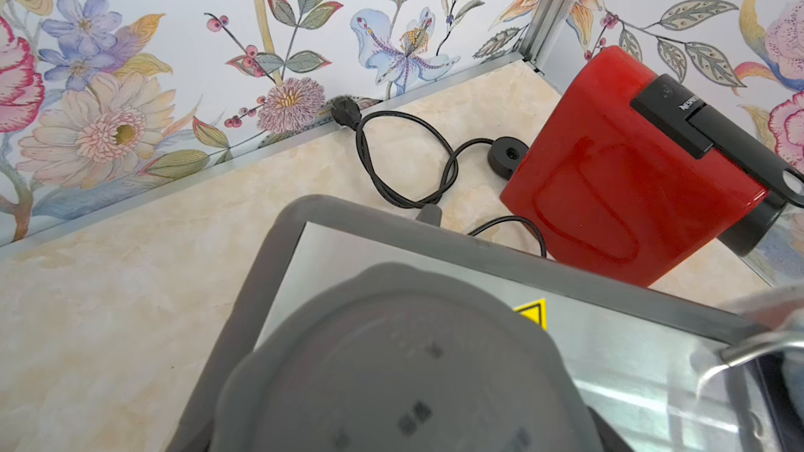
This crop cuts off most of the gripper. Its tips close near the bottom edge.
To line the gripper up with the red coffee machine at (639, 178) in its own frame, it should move 21.4 centimetres right and 6.6 centimetres down.
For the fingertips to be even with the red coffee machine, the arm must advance 28.6 centimetres.
